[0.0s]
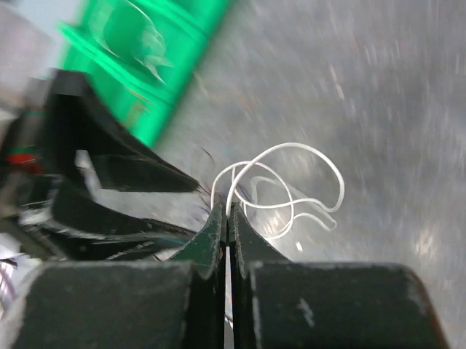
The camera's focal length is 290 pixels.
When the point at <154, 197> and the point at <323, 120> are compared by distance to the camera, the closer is the point at <323, 120>.
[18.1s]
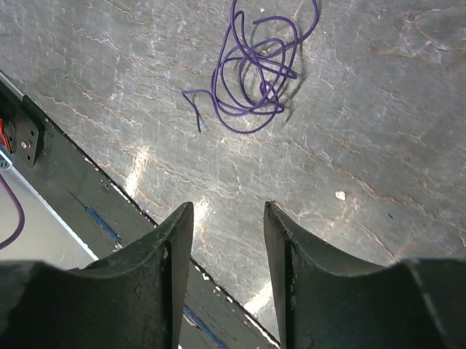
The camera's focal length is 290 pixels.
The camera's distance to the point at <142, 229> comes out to 12 inches.
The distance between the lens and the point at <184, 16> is 9 inches.
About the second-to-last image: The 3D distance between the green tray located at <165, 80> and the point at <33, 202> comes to 14 inches.
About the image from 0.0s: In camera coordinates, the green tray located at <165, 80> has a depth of 18 inches.
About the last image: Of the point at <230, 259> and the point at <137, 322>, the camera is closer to the point at <137, 322>.
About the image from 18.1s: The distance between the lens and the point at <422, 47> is 6 inches.
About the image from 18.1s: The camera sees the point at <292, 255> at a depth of 3 inches.
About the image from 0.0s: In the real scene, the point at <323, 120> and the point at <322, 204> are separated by 4 inches, point to point.
